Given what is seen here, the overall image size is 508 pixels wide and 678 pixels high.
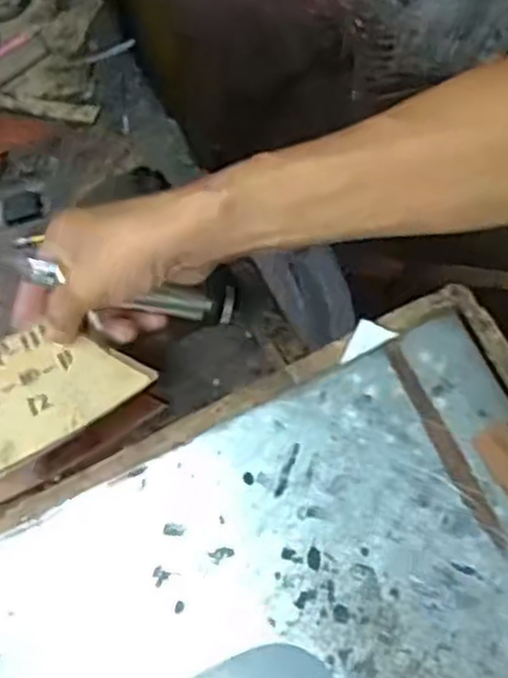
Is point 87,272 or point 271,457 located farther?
point 271,457

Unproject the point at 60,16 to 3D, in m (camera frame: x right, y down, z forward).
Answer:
(-0.178, -0.301, 0.751)

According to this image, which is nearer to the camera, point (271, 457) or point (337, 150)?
point (337, 150)

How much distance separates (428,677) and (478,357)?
187 millimetres

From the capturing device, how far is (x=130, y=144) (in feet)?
2.17

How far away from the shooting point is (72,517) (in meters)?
0.50

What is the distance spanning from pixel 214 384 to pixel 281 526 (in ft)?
0.40

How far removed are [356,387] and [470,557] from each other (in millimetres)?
120

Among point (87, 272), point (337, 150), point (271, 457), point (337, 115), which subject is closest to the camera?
point (337, 150)

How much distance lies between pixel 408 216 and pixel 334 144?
0.05m

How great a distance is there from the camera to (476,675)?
428 mm

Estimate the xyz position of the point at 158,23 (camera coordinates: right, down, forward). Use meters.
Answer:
(-0.174, -0.584, 1.481)

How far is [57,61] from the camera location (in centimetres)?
73.6

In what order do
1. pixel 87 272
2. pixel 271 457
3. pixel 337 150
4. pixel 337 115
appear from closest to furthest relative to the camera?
pixel 337 150 → pixel 87 272 → pixel 271 457 → pixel 337 115

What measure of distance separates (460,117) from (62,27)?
1.632 ft

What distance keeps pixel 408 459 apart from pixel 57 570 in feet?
0.73

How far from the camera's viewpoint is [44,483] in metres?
0.54

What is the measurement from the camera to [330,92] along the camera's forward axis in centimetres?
164.1

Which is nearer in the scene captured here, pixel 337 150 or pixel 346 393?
pixel 337 150

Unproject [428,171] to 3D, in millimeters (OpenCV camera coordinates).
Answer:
(87, -83, 388)

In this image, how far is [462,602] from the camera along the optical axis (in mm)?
443

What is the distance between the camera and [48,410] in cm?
49.4

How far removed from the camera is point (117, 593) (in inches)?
19.01
